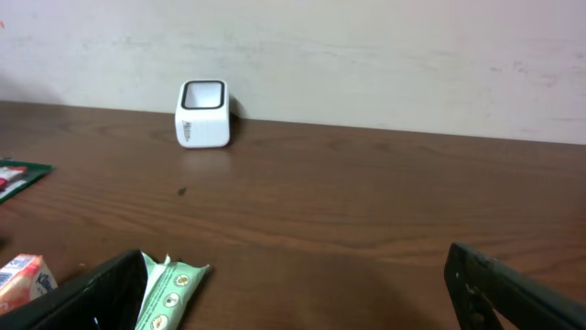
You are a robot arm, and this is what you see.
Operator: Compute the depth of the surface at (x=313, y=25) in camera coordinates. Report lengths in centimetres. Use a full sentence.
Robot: The depth of the surface at (x=313, y=25) is 52.8 cm.
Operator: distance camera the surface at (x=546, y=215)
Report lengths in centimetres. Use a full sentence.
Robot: The z-distance from the camera to the surface at (x=546, y=215) is 38.2 cm.
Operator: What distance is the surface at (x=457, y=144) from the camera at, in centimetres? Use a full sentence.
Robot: The range from the camera to the surface at (x=457, y=144) is 55.7 cm.
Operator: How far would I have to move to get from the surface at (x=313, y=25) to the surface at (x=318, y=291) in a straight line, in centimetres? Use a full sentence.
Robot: The distance from the surface at (x=313, y=25) to the surface at (x=318, y=291) is 44.4 cm.
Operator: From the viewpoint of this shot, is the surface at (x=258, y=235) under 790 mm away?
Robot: Yes.
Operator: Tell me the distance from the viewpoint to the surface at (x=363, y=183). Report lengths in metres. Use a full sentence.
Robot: The camera is separated from the surface at (x=363, y=183) by 0.435 m.
